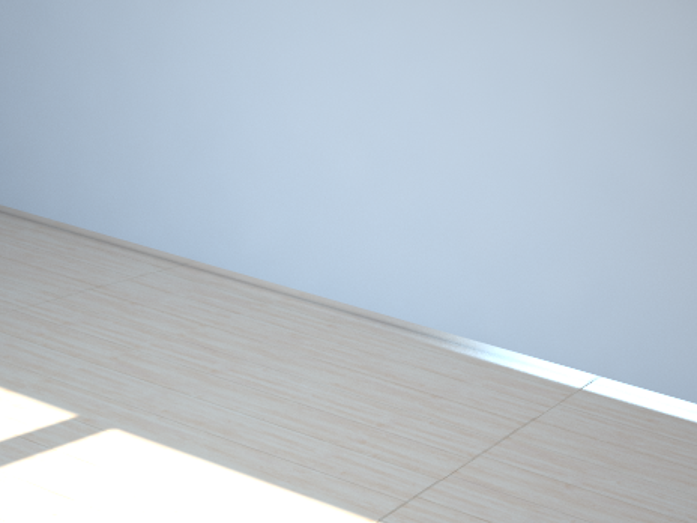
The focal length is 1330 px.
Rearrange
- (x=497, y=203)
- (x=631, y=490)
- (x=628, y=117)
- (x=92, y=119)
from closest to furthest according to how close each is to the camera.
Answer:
(x=631, y=490) → (x=628, y=117) → (x=497, y=203) → (x=92, y=119)

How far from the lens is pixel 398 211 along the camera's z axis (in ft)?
21.2

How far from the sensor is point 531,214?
6.09 m

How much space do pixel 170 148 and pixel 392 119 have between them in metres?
1.37

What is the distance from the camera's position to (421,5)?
6.21 metres

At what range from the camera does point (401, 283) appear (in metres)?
6.53

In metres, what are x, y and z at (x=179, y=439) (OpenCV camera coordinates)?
(-0.63, 0.67, 5.03)

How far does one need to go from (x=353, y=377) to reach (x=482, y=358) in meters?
0.74

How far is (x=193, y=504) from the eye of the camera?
4522 millimetres

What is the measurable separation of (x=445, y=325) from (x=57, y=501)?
8.16 feet

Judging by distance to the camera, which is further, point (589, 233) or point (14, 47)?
point (14, 47)

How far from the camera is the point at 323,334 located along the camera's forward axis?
6.37m

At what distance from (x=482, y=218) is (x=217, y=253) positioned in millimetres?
1592

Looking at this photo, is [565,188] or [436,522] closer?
[436,522]

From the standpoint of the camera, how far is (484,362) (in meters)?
6.19

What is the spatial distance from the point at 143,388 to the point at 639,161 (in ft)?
7.60

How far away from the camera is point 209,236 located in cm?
713

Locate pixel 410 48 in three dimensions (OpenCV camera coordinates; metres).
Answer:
(0.30, -0.98, 6.28)

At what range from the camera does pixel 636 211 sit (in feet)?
19.1

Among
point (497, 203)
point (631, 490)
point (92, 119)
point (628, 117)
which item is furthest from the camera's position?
point (92, 119)

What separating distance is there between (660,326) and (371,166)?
1.62 metres

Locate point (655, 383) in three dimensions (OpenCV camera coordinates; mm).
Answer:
(1385, 549, 5897)
